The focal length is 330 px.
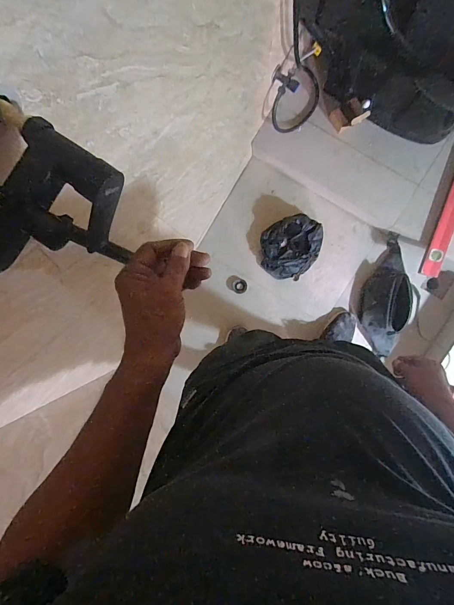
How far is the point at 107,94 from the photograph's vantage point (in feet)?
1.513

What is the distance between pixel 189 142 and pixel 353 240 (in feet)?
2.634

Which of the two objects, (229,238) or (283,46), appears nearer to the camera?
(283,46)

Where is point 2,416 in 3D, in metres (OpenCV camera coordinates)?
(-0.465, 0.237, 0.688)

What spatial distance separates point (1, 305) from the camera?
498 mm

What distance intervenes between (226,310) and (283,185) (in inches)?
21.41

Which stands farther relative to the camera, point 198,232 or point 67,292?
point 198,232

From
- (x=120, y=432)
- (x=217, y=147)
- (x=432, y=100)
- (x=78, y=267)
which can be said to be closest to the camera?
(x=120, y=432)

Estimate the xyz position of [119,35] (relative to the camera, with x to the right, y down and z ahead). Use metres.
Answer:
(-0.138, -0.343, 0.426)

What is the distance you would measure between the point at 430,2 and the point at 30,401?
1.482 metres

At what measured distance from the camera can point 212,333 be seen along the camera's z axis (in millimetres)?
1346

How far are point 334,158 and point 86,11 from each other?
100.1 centimetres

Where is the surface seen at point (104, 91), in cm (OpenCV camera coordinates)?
(-16.8, -28.9, 45.3)

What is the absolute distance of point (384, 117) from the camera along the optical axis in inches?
46.34

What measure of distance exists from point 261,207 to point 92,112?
36.50 inches

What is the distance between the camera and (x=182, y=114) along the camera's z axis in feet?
2.201

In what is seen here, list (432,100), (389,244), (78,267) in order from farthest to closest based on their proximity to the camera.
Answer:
1. (389,244)
2. (432,100)
3. (78,267)

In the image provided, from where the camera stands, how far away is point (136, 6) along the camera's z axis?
0.423 metres

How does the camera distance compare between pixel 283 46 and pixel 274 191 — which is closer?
pixel 283 46

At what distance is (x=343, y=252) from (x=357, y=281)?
12.5 centimetres

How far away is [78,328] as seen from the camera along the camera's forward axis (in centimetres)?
77.3

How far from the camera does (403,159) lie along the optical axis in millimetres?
1211

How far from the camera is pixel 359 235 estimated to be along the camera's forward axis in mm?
1301
